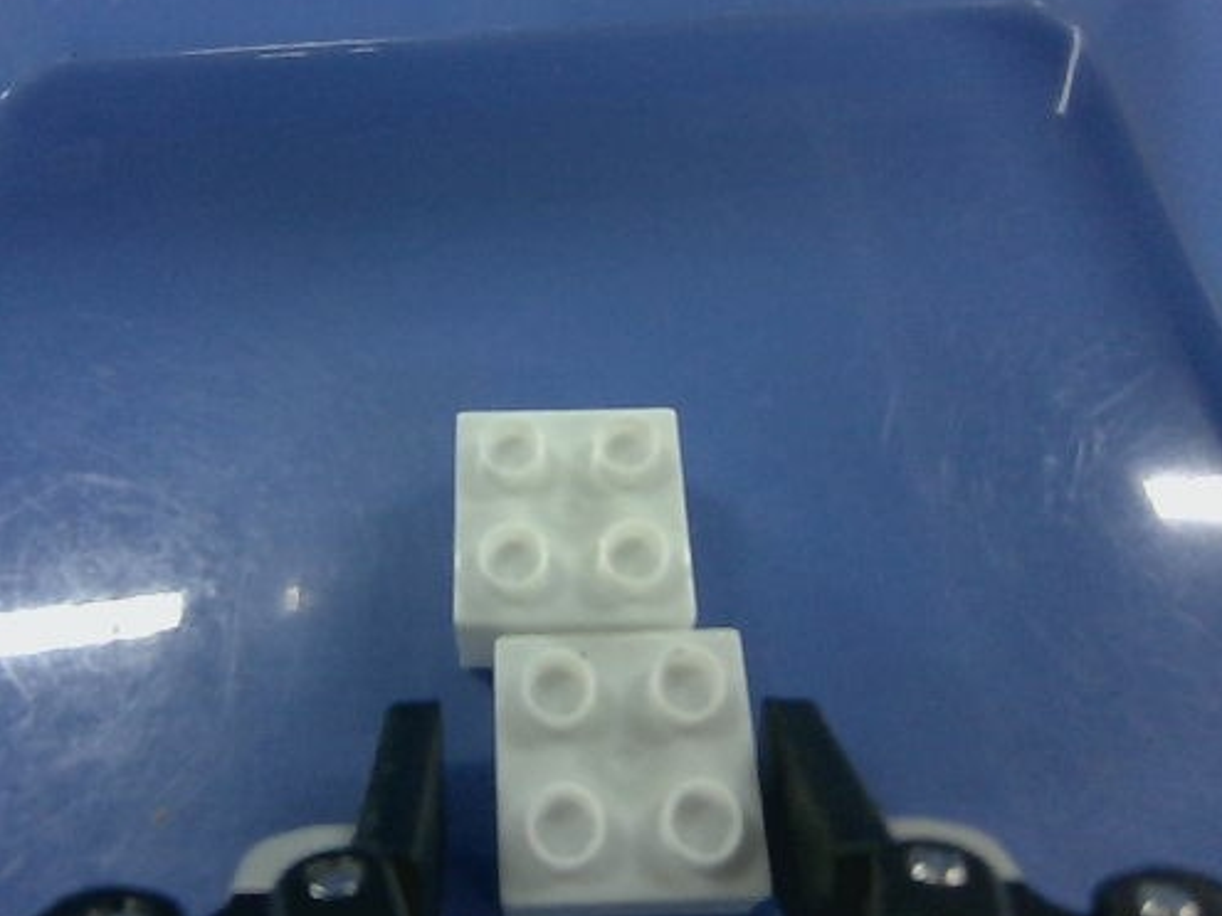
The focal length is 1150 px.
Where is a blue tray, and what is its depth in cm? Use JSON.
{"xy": [865, 144], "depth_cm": 21.8}
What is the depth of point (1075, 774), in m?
0.157
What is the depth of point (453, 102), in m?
0.225
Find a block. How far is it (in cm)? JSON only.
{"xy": [628, 813], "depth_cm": 13.4}
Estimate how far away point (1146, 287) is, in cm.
19.9
